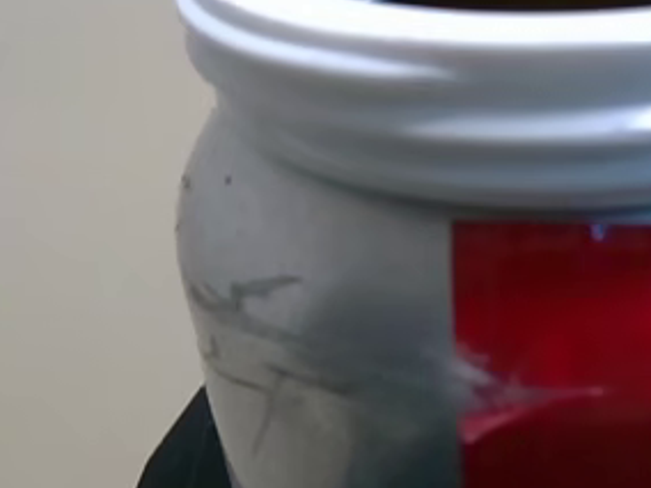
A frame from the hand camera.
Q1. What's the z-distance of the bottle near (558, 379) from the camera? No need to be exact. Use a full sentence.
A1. The camera is separated from the bottle near (558, 379) by 2 in.

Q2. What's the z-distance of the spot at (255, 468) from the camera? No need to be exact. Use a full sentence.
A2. The camera is separated from the spot at (255, 468) by 3 in.

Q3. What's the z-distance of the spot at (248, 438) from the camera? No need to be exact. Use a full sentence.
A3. The camera is separated from the spot at (248, 438) by 3 in.

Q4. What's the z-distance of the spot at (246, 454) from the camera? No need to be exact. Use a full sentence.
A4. The camera is separated from the spot at (246, 454) by 3 in.

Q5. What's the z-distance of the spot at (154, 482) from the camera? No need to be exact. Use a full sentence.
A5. The camera is separated from the spot at (154, 482) by 3 in.

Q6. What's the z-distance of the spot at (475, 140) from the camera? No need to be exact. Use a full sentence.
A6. The camera is separated from the spot at (475, 140) by 2 in.

